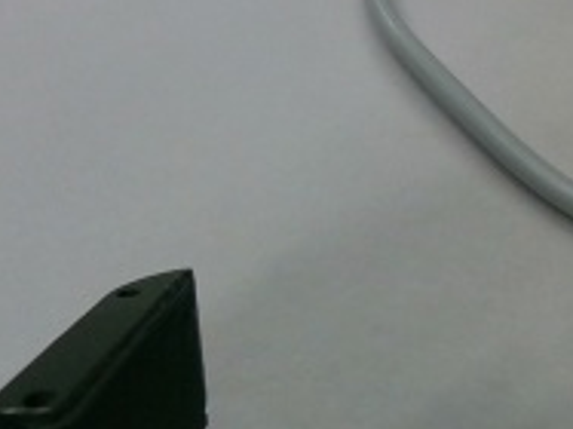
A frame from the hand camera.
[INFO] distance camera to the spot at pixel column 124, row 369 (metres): 0.077
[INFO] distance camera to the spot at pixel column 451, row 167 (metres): 0.165
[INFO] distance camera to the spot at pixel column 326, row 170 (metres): 0.175
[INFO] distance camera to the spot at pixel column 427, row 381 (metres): 0.135
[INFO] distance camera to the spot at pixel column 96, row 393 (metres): 0.072
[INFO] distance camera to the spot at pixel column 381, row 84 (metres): 0.188
